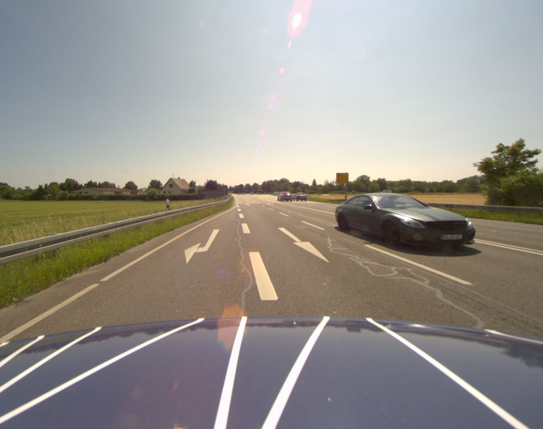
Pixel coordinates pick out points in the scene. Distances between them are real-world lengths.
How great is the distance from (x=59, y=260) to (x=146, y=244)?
310 centimetres

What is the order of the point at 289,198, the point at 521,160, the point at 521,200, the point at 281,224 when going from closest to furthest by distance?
the point at 281,224
the point at 521,200
the point at 521,160
the point at 289,198

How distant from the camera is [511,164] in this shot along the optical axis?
62.6 feet

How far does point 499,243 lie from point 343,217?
4450 mm

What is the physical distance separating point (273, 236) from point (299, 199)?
114ft

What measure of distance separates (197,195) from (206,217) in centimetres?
5707

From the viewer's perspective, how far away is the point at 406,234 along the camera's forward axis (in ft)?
24.6

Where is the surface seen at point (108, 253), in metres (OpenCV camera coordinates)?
(-4.27, 1.03, 5.99)

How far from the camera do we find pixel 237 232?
34.5ft

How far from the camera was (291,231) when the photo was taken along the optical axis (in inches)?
418

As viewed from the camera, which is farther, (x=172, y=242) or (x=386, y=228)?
(x=172, y=242)

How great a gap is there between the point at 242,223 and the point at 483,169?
1941 cm

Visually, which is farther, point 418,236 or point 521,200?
point 521,200

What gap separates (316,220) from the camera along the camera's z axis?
13.9 meters

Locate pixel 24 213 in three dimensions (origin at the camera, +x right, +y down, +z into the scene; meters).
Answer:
(-29.44, 0.03, 25.84)

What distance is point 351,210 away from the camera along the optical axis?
29.6ft

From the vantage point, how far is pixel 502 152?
67.0 ft

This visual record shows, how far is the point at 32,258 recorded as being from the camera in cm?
423

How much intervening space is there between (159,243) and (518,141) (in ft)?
86.0

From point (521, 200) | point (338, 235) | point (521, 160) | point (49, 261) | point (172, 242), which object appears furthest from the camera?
point (521, 160)

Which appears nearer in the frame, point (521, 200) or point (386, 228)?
point (386, 228)

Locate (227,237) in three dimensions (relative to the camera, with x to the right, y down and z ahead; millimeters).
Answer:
(-1706, 866, 9149)

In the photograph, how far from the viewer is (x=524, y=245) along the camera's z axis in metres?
7.98
